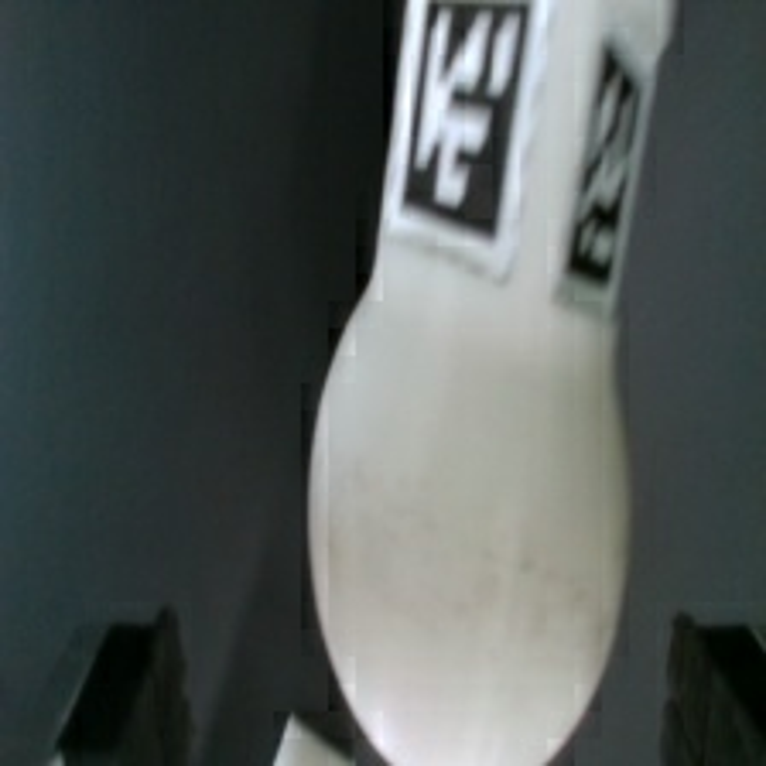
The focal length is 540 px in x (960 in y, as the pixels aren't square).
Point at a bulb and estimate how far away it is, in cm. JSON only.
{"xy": [470, 490], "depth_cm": 8.1}
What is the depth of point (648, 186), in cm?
13.1
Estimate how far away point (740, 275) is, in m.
0.14
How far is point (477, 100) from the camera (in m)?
0.09
